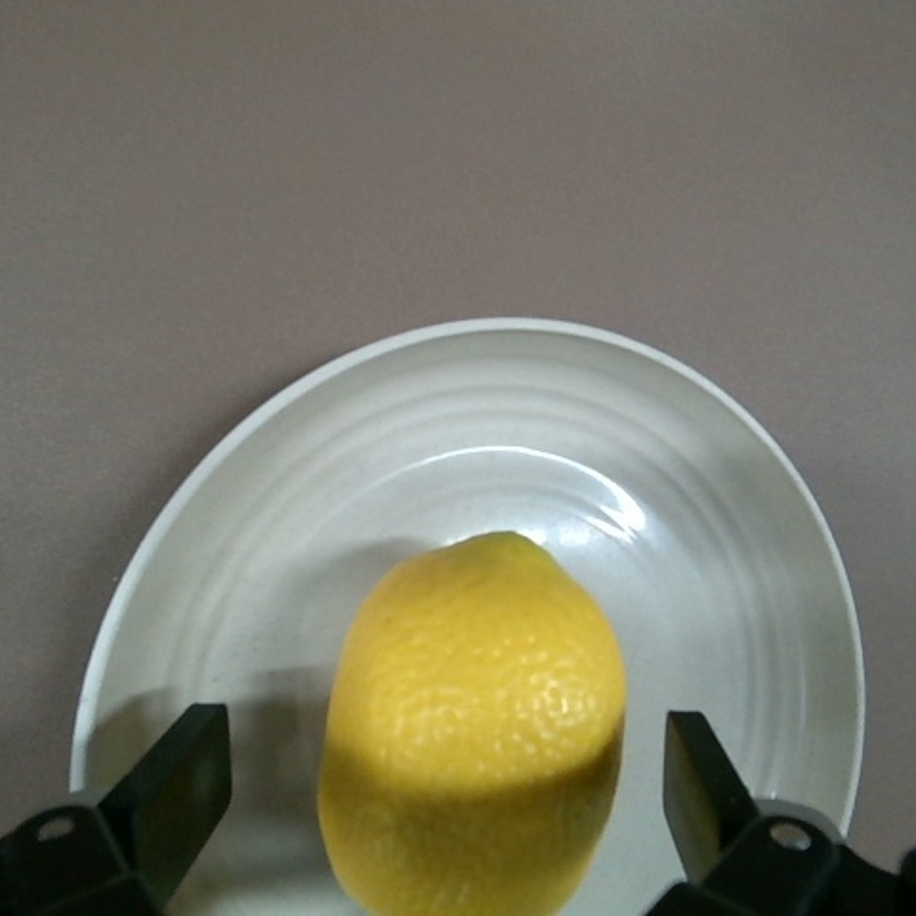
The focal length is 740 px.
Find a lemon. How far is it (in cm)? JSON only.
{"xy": [470, 768], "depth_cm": 12.6}
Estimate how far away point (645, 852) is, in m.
0.20
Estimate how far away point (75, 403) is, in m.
0.17
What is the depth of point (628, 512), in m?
0.20
